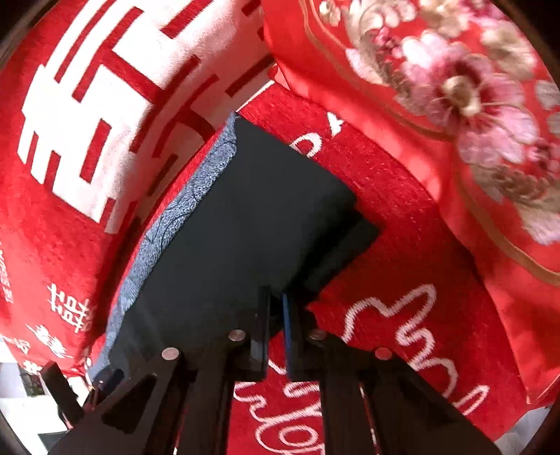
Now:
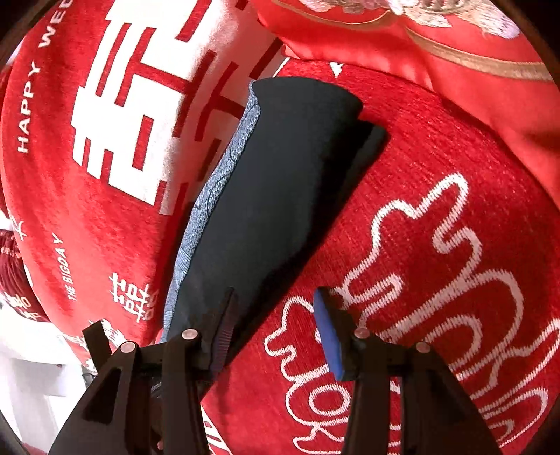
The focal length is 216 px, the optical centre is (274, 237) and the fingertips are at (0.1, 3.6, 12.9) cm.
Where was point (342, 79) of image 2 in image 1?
[339, 141]
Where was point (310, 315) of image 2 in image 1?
[279, 376]
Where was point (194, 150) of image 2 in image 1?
[149, 167]
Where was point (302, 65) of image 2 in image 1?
[291, 100]
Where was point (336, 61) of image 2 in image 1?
[335, 115]
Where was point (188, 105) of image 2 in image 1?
[153, 118]
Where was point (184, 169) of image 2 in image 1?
[136, 187]
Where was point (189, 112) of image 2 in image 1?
[153, 125]
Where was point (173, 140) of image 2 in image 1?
[129, 155]
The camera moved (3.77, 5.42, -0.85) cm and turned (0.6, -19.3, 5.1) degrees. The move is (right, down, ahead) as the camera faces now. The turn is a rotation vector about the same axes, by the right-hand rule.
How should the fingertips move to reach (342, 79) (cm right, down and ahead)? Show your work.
Match in image 1: (339, 141)
Lens distortion: too large to triangulate
Depth ≈ 13.6 cm
Right of the camera ≈ 5.6 cm
Down from the camera ≈ -13.2 cm
Offset = (right, down, depth) − fingertips = (5.6, -13.2, 13.6) − (0.1, 3.6, 12.9) = (5.5, -16.8, 0.7) cm
Would the fingertips close on that exact spot? no
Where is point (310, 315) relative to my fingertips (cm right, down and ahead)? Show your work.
Match in image 1: (279, 376)
Lens distortion: too large to triangulate
Depth ≈ 14.1 cm
Right of the camera ≈ 2.5 cm
Down from the camera ≈ 5.4 cm
Offset = (right, down, depth) − fingertips = (2.5, 5.4, 14.1) − (0.1, 3.6, 12.9) = (2.4, 1.8, 1.2) cm
Would the fingertips close on that exact spot? no
